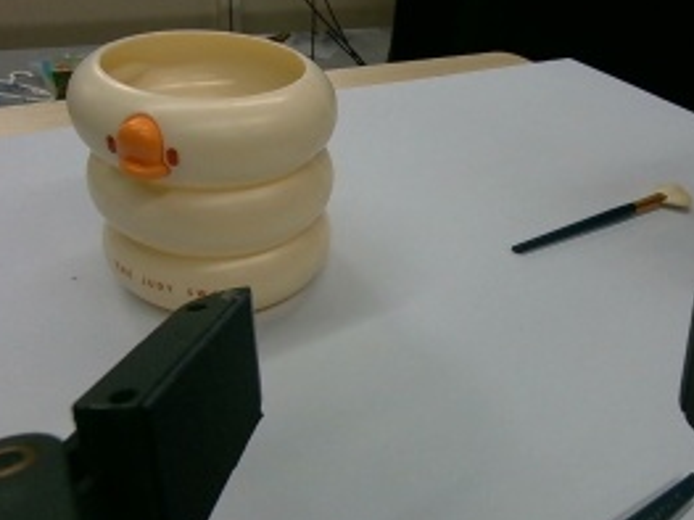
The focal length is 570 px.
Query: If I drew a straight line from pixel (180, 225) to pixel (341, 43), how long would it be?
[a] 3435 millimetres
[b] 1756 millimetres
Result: b
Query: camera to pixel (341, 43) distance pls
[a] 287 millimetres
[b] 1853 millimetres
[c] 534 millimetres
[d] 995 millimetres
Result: b
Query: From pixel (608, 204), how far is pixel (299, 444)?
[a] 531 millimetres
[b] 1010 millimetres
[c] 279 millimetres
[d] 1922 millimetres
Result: c
